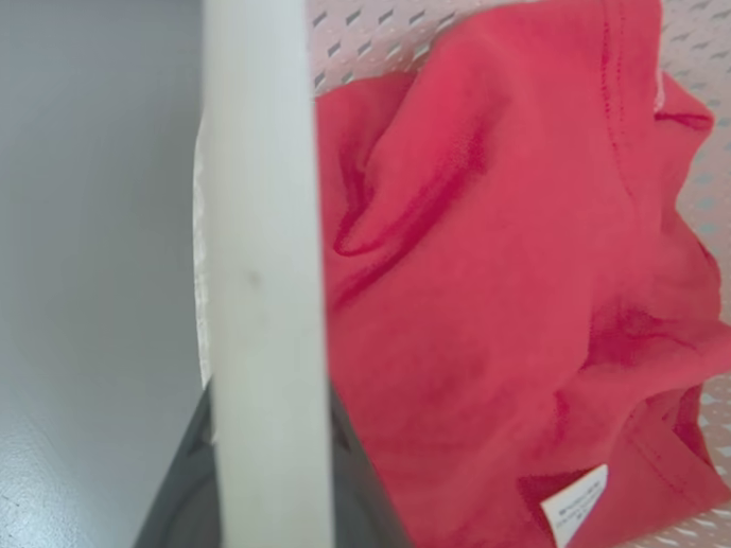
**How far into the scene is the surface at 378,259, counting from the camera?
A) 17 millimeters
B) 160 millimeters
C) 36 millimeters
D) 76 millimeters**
B

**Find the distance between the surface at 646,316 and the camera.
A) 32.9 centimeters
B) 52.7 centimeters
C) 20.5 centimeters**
C

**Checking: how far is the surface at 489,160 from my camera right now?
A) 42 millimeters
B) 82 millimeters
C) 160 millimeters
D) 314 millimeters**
C

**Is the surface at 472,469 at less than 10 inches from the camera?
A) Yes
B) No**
A

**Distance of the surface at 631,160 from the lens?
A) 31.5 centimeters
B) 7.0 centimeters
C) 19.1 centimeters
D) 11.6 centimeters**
C

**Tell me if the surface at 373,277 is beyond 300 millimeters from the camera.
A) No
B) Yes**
A

